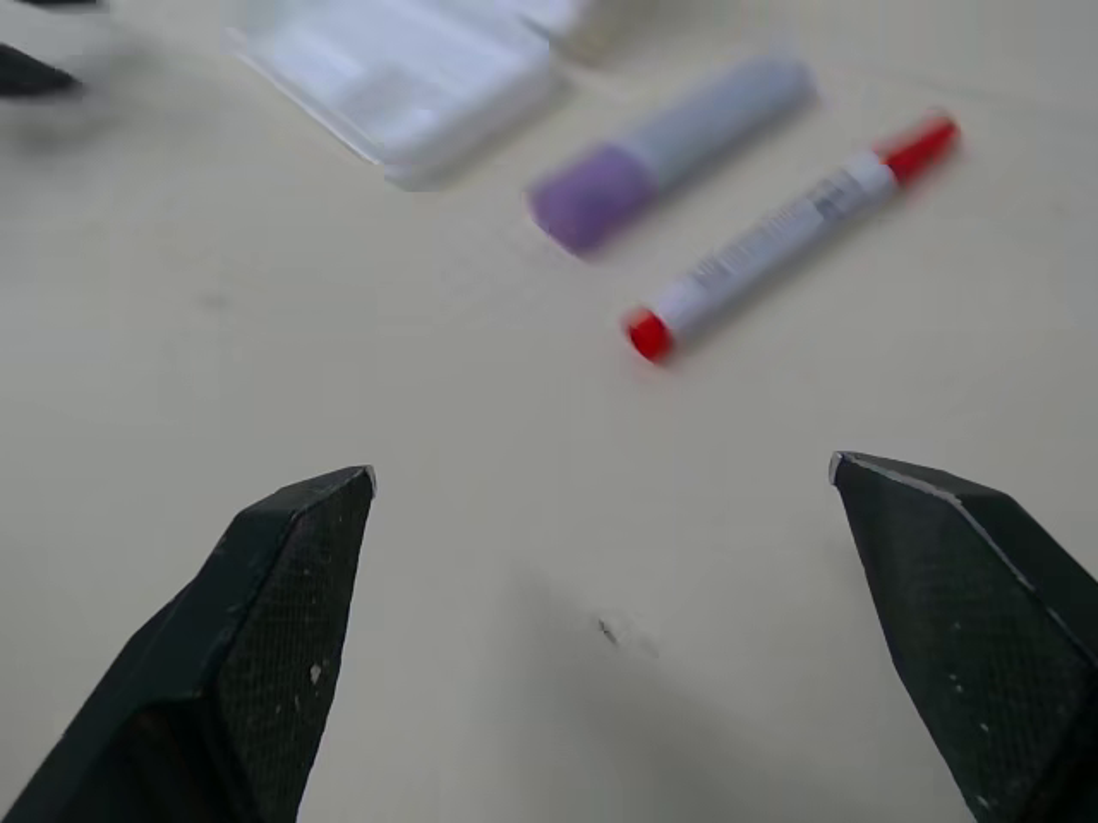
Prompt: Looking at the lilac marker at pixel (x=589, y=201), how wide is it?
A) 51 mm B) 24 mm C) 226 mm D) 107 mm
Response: B)

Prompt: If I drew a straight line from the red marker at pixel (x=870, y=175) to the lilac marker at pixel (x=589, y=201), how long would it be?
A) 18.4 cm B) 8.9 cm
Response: B)

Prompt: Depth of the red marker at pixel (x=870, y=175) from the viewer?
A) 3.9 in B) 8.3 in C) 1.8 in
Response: B)

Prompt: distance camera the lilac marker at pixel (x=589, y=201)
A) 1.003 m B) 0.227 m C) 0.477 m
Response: B)

